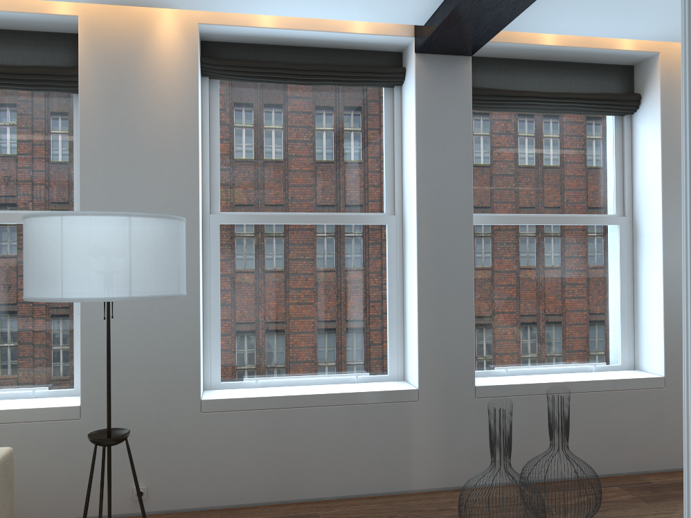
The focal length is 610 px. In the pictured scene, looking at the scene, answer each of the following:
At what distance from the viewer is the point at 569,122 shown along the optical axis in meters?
4.67

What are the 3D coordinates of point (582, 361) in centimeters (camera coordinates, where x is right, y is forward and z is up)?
(179, 463, -77)

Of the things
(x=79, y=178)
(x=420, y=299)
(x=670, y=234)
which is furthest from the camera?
(x=670, y=234)

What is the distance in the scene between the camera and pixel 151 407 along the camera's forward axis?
3728 mm

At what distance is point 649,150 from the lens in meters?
4.51

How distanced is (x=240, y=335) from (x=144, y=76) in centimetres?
176

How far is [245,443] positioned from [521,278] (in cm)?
229

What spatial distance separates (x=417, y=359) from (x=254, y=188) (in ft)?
5.24

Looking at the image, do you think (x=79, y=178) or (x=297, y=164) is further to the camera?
(x=297, y=164)

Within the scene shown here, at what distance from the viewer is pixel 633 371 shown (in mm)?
4593

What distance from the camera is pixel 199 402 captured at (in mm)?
3780

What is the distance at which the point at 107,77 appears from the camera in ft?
12.1

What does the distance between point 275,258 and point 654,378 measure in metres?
2.82

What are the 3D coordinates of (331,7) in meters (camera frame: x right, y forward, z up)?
(-0.08, 3.58, 1.46)

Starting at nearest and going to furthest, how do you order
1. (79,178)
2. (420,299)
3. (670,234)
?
(79,178) → (420,299) → (670,234)

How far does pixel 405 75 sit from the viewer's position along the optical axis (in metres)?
4.27

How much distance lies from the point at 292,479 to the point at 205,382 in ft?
2.81

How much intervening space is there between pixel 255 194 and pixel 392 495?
7.19 ft

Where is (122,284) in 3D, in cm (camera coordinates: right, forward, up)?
(-92, 254, -11)

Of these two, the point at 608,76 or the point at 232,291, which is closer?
the point at 232,291

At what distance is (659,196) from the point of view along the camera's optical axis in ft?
14.5

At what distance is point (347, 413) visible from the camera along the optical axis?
3951 mm
